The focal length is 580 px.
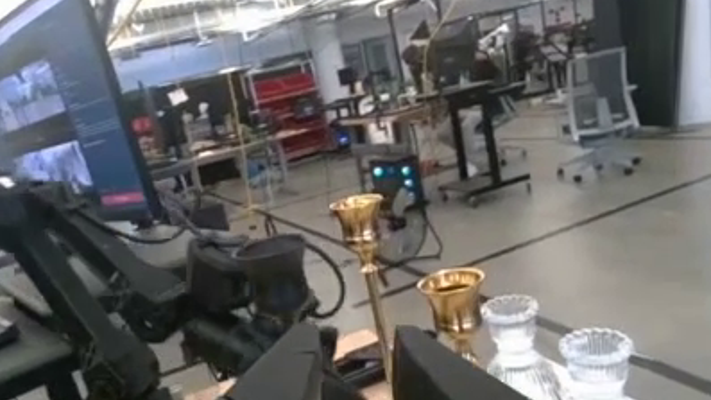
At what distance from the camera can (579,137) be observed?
5287 mm

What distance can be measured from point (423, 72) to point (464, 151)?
2.536 ft

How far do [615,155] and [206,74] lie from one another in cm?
364.4

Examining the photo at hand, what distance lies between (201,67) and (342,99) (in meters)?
1.33

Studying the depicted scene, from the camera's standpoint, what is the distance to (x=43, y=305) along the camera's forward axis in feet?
3.50

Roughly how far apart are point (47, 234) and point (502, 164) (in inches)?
206.40

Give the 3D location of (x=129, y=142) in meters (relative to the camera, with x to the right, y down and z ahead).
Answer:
(-0.386, -0.098, 0.972)

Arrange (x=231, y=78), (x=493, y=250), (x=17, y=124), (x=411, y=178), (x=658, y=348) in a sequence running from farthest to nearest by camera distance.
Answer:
(x=231, y=78) > (x=411, y=178) > (x=493, y=250) > (x=658, y=348) > (x=17, y=124)

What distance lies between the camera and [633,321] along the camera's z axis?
260.5cm

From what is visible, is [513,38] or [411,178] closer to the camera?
[411,178]

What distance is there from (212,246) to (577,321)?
2437 millimetres

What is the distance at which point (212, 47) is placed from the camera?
5237mm

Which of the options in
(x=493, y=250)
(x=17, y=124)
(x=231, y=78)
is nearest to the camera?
(x=17, y=124)

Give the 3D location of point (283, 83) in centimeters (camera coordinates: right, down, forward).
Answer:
(-67.4, -106.4, 542.1)

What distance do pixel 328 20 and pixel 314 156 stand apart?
1.25 meters

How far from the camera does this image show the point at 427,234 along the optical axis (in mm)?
4140

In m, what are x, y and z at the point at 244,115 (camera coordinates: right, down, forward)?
(-1.027, -0.764, 5.332)

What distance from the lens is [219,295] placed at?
59.6 centimetres

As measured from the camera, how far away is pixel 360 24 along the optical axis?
5.57 meters

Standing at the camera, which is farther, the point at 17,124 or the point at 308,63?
the point at 308,63

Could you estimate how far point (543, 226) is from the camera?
4.03 meters

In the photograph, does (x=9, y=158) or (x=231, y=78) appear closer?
(x=9, y=158)

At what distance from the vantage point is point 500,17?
5.63 m
